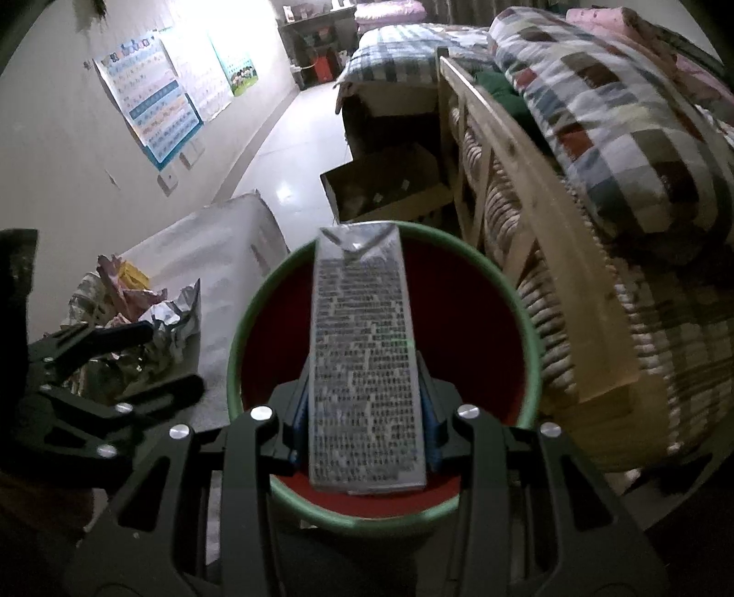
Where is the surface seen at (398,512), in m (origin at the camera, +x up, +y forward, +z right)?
(-0.139, 0.134, 0.021)

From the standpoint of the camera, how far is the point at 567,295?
0.159m

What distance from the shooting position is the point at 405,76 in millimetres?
569

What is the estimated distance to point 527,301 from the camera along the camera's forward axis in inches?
9.80

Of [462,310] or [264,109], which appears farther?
[264,109]

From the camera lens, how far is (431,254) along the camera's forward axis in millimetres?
242

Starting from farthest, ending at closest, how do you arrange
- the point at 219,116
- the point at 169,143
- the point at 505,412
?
1. the point at 219,116
2. the point at 169,143
3. the point at 505,412

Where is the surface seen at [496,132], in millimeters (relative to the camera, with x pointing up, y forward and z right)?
(178, 261, 149)

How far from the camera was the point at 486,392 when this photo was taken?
0.223 metres

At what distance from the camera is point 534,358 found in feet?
0.525

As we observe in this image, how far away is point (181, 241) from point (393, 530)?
1.451ft

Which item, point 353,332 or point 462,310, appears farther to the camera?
point 462,310

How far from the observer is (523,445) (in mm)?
63

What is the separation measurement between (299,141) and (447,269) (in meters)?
1.523

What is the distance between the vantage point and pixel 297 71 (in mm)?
1929

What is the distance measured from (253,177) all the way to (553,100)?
4.528 feet

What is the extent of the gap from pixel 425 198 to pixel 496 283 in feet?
1.724
